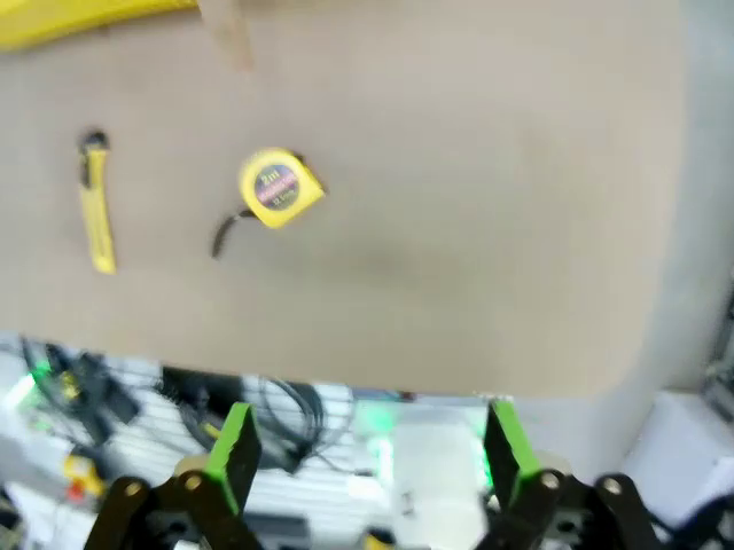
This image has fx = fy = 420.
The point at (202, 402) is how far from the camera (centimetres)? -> 59.2
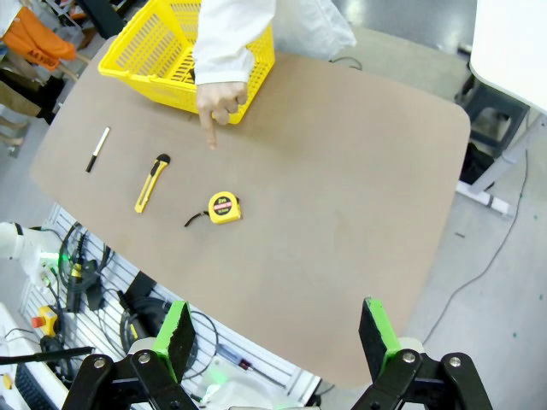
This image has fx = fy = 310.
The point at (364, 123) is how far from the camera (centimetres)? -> 58.5
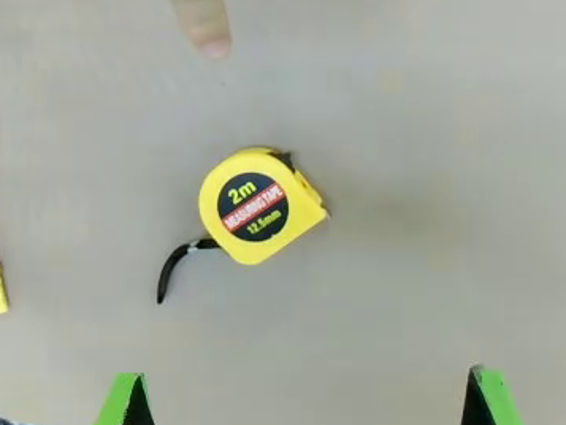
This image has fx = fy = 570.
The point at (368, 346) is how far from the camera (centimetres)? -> 34.6
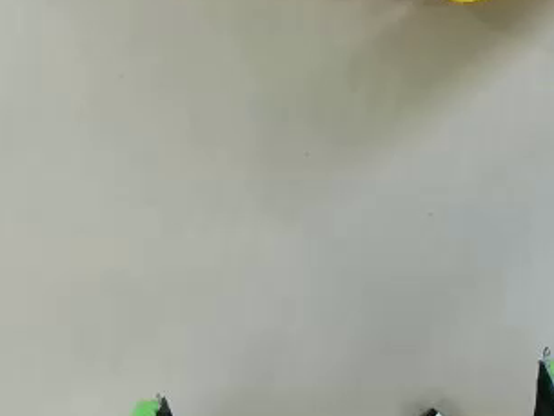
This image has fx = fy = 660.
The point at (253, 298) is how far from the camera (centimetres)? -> 25.6
